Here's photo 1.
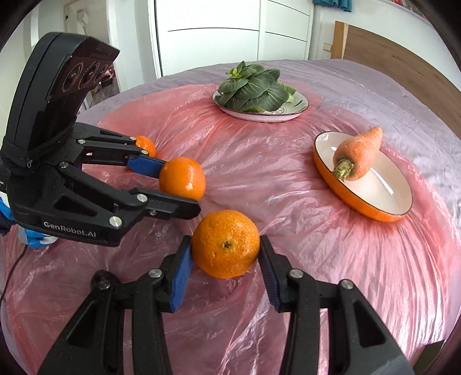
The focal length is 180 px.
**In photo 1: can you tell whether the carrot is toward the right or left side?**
right

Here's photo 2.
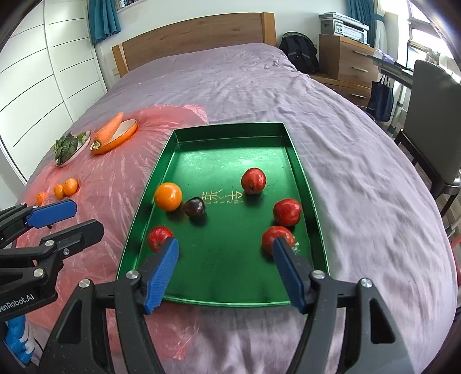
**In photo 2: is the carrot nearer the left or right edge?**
left

